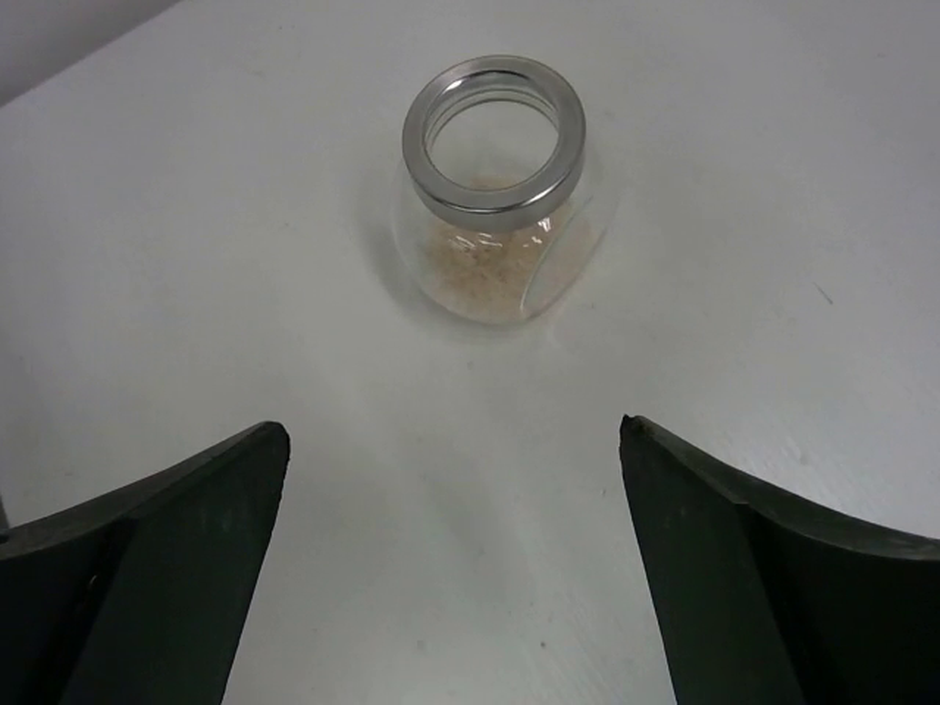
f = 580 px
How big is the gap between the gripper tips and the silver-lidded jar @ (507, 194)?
The gap is 9.5 cm.
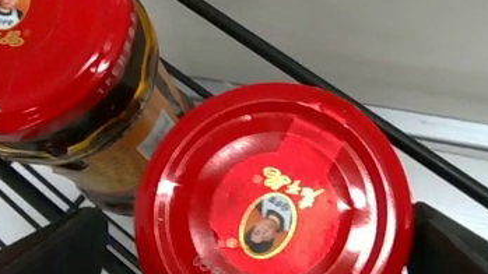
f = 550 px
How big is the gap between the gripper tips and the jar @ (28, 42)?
The gap is 7.6 cm.
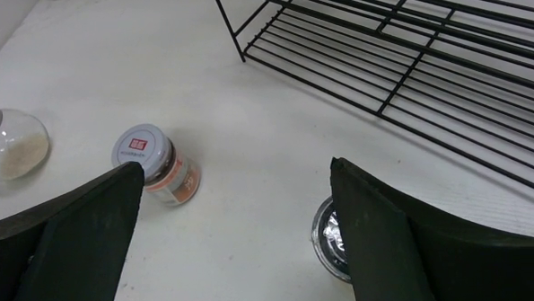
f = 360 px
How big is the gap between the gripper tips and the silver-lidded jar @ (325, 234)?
The gap is 11.0 cm.
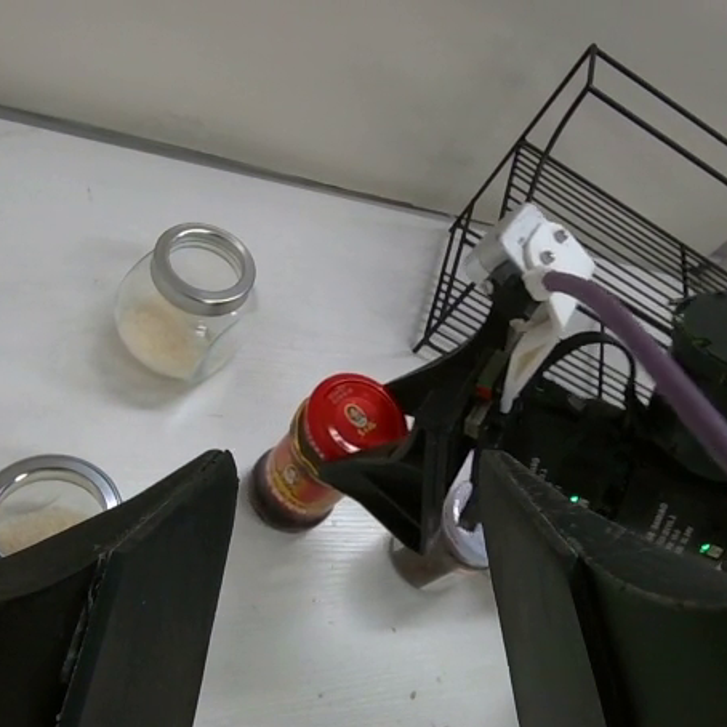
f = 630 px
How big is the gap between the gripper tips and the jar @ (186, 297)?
The gap is 29.3 cm.
